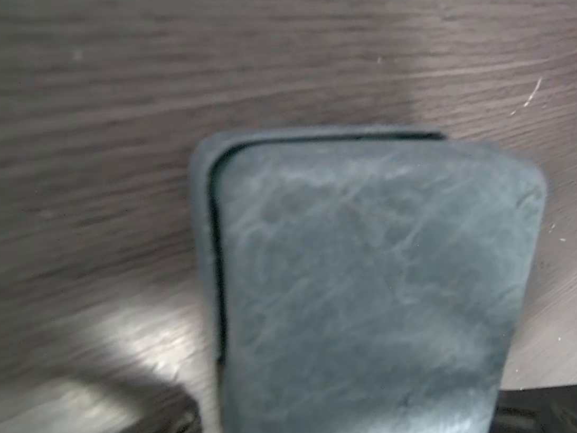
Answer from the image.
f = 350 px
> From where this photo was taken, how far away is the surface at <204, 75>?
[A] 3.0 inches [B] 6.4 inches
[A] 3.0 inches
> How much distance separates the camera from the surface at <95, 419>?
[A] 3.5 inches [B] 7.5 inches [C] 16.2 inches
[A] 3.5 inches
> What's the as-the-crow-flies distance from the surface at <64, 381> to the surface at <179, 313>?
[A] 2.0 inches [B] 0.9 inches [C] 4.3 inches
[B] 0.9 inches
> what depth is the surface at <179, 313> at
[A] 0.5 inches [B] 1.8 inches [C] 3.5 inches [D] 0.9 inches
[C] 3.5 inches
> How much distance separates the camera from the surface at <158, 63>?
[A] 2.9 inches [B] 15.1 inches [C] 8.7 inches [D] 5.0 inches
[A] 2.9 inches
